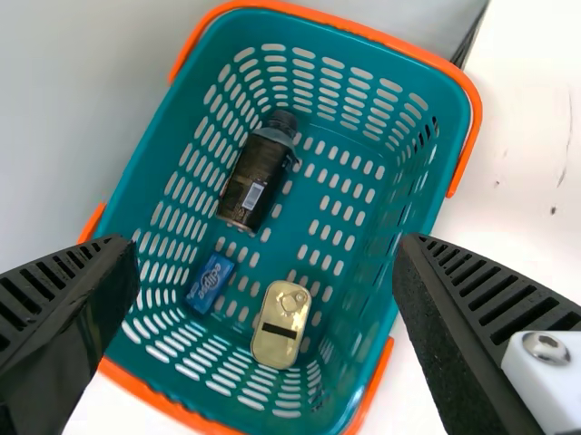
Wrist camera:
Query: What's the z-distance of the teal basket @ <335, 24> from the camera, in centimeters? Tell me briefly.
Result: The distance between the lens and the teal basket @ <335, 24> is 33.8 centimeters.
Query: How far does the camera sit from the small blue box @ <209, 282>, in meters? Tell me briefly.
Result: The small blue box @ <209, 282> appears at a camera distance of 0.465 meters.
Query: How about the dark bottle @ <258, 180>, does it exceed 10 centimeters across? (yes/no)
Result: No.
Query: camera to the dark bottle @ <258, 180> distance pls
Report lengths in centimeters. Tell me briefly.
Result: The estimated depth of the dark bottle @ <258, 180> from the camera is 43.9 centimeters.
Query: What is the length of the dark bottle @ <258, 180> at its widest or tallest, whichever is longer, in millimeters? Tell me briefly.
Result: The span of the dark bottle @ <258, 180> along its longest direction is 164 millimeters.
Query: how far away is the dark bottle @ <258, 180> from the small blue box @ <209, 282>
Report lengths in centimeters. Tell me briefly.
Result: From the small blue box @ <209, 282> to the dark bottle @ <258, 180> it is 15.0 centimeters.
